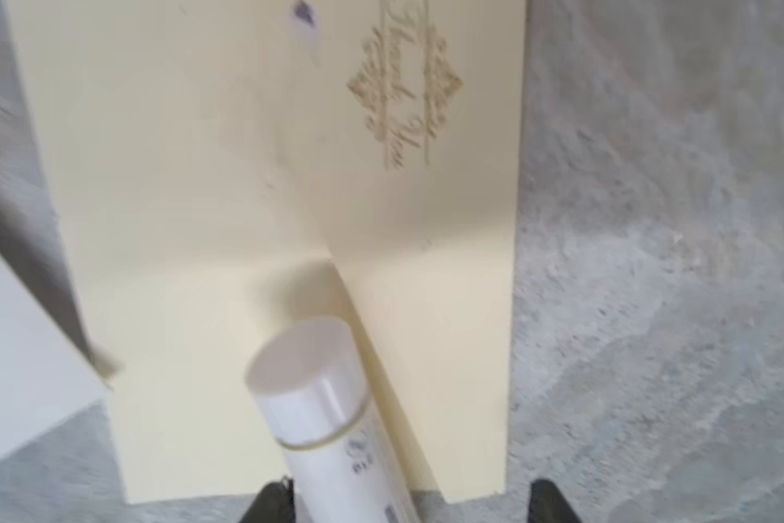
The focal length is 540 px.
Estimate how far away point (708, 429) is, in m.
0.155
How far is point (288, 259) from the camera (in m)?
0.136
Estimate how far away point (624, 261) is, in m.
0.140
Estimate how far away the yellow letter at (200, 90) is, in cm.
12.3
